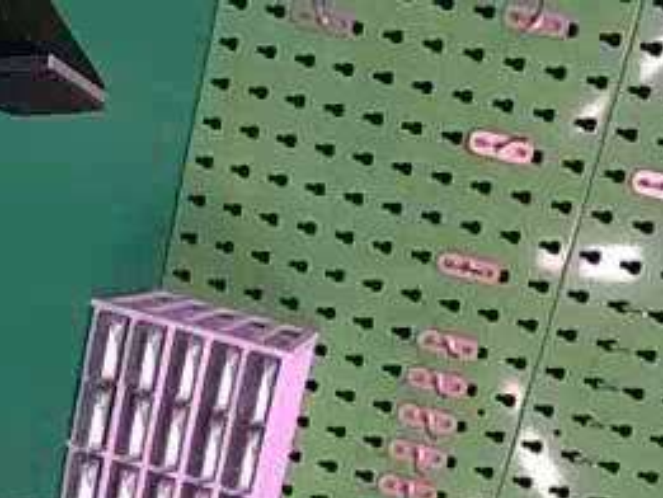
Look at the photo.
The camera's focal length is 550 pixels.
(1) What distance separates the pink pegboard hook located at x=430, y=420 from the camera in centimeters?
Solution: 70.8
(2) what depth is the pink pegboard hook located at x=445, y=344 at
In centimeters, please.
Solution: 69.9
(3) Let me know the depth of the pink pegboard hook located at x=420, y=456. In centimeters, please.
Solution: 71.6
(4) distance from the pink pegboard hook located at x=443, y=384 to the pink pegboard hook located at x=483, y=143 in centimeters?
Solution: 30.4
